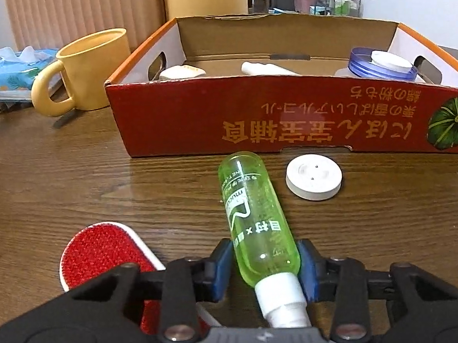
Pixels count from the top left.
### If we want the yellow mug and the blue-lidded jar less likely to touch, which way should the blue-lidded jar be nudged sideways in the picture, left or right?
right

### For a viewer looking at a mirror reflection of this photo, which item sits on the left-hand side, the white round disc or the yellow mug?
the white round disc

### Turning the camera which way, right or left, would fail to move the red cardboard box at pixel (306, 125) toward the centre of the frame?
left

